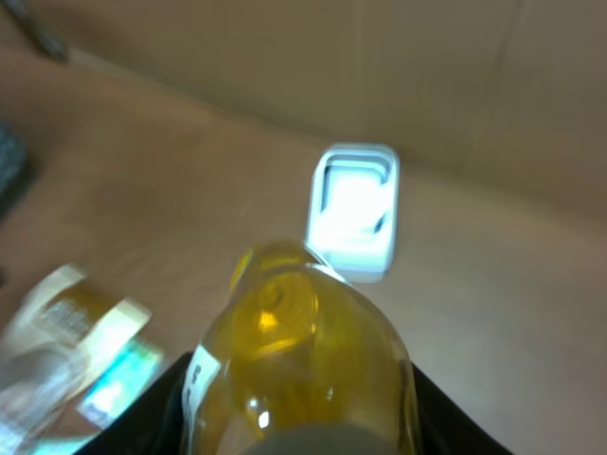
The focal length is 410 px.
(1) Which is nearer to the camera, would you say: the spot at pixel x=118, y=38 or the spot at pixel x=368, y=196?
Options: the spot at pixel x=118, y=38 | the spot at pixel x=368, y=196
Solution: the spot at pixel x=368, y=196
(2) If I'm looking through this camera, how far away is the spot at pixel x=283, y=215?
Options: 94.2 cm | 17.6 cm | 53.8 cm | 30.8 cm
Solution: 53.8 cm
(3) Where along the depth axis is the spot at pixel x=428, y=87, counting from the camera?
Options: 62.2 cm | 42.5 cm
Solution: 42.5 cm
